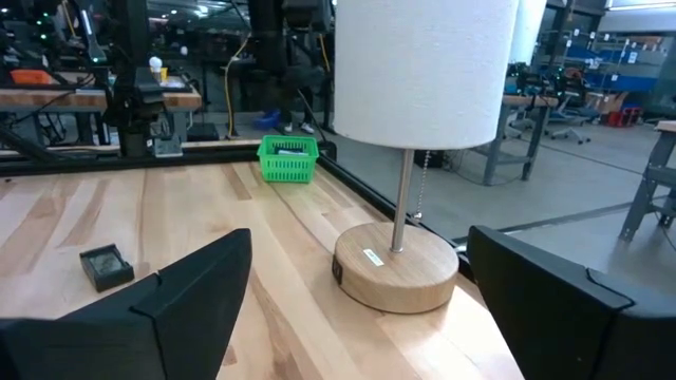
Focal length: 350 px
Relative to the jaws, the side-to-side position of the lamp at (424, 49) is 0.055 metres to the right.
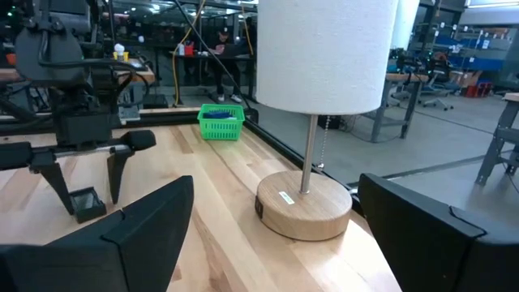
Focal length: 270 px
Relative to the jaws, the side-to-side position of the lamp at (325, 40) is 0.055 metres to the right.
